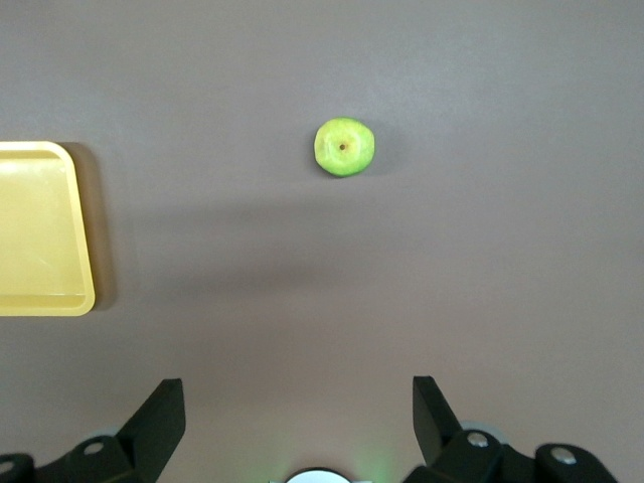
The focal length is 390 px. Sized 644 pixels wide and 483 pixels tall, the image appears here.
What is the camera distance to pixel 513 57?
507 millimetres

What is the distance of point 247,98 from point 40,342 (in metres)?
0.531

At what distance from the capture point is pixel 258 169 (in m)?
0.560

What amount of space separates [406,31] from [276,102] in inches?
7.65

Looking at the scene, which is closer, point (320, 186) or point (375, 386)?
point (320, 186)

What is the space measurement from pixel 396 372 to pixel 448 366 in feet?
0.269

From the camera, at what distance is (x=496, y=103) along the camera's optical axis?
1.712 ft

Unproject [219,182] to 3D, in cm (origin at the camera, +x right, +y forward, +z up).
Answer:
(-15.2, 56.7, 8.8)

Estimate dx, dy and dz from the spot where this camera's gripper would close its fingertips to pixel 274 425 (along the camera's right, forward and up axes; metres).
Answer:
(-0.075, 0.498, -0.251)

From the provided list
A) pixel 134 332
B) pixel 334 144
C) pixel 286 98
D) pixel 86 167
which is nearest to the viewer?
pixel 334 144

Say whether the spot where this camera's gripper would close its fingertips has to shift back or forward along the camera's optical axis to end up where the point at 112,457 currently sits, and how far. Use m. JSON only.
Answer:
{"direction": "back", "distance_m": 0.064}

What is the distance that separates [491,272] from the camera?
0.578 m

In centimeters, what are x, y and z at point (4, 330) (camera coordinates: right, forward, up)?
(-53.3, 64.3, -14.6)

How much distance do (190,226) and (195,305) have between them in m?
0.127

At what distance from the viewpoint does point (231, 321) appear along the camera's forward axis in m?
0.619

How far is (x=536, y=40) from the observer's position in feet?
1.644

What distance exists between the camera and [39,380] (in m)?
0.663

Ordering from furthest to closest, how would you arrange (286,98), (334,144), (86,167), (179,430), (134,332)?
(134,332) → (86,167) → (286,98) → (334,144) → (179,430)

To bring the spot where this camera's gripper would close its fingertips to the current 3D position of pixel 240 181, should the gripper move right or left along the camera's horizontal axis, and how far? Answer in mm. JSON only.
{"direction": "left", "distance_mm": 110}

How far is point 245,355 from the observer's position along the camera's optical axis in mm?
632

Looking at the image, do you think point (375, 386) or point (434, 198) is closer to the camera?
point (434, 198)

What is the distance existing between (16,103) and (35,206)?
149 mm

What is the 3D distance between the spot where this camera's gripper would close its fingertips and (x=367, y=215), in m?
0.423

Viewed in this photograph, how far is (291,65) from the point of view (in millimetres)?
524

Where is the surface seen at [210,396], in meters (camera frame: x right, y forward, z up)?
(-0.192, 0.654, -0.260)

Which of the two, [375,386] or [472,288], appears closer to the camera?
[472,288]

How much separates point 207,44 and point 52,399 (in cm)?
64.4
